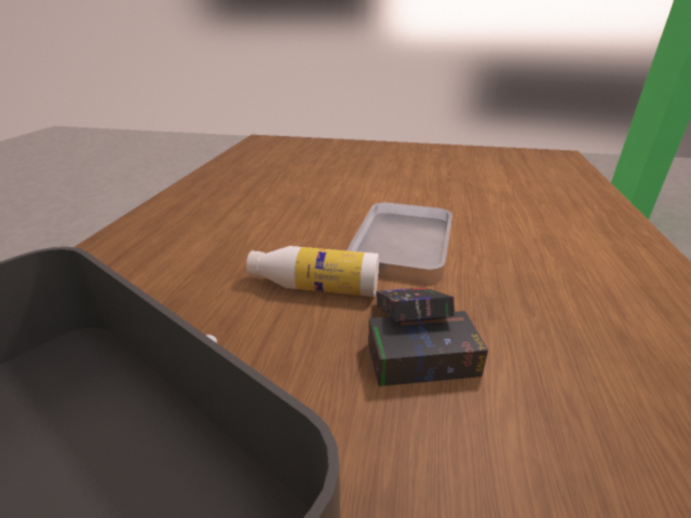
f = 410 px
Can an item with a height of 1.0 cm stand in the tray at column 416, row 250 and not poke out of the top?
yes

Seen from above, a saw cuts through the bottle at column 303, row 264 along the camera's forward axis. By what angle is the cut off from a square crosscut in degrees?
10°

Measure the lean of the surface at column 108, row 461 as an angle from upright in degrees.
90°

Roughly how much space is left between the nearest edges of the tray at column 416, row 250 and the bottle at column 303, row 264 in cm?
1.1 cm

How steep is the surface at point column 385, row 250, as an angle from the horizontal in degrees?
0°

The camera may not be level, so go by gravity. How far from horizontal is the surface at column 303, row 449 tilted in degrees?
90°

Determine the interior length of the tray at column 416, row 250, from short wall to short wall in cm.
17.5 cm

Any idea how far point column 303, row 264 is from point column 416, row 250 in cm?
17.4 cm

